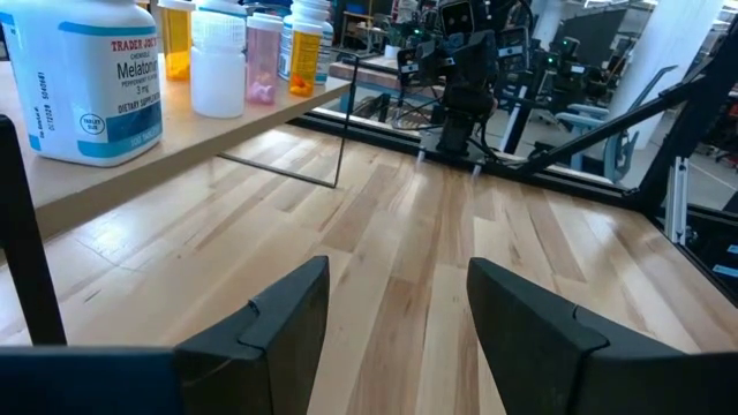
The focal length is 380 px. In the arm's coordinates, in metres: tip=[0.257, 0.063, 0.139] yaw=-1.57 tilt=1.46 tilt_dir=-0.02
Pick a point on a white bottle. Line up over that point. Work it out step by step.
White bottle: pixel (219, 29)
Where the gripper would land: below the picture
Offset right in the picture ≈ -0.111 m
Offset up in the picture ≈ 0.161 m
Picture right, in the arm's axes = (cos(yaw), sin(yaw)) = (cos(-1.57), sin(-1.57)) = (0.001, -1.000)
Picture up, in the arm's axes = (-sin(yaw), cos(yaw)) = (1.000, 0.001)
Move = offset right × picture right + offset up × picture up = -0.111 × (0.001, -1.000) + 0.161 × (1.000, 0.001) = (0.161, 0.111) m
New position = tip + move = (0.257, 0.063) + (0.161, 0.111) = (0.418, 0.174) m
Distance to move = √(0.161² + 0.111²) = 0.196 m
Lined up before moving (within 0.02 m)? 0.196 ≥ 0.02, so no
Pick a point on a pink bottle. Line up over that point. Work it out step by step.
Pink bottle: pixel (262, 27)
Where the gripper would land: below the picture
Offset right in the picture ≈ -0.100 m
Offset up in the picture ≈ 0.216 m
Picture right, in the arm's axes = (cos(yaw), sin(yaw)) = (cos(-1.57), sin(-1.57)) = (0.001, -1.000)
Picture up, in the arm's axes = (-sin(yaw), cos(yaw)) = (1.000, 0.001)
Move = offset right × picture right + offset up × picture up = -0.100 × (0.001, -1.000) + 0.216 × (1.000, 0.001) = (0.216, 0.100) m
New position = tip + move = (0.257, 0.063) + (0.216, 0.100) = (0.473, 0.163) m
Distance to move = √(0.216² + 0.100²) = 0.238 m
Lined up before moving (within 0.02 m)? 0.238 ≥ 0.02, so no
